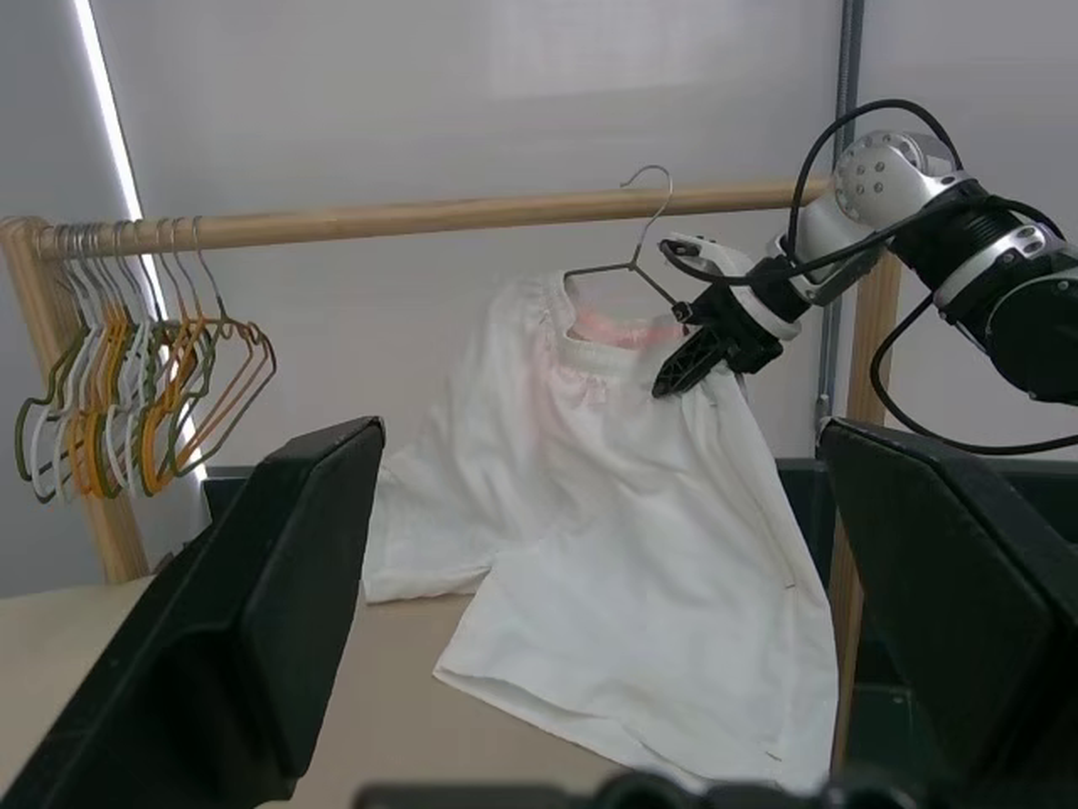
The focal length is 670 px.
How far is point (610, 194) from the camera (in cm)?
60.2
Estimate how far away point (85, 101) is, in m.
0.934
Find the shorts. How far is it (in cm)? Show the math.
Location: (590, 504)
Edges: (418, 432), (834, 655)
Apparent span = √((834 − 418)² + (655 − 432)²) = 472 px
Real span ≈ 38.2 cm
Distance = focal length × real span / apparent span = 670 × 38.2 / 472 = 54.2 cm
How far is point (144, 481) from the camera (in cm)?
50.6
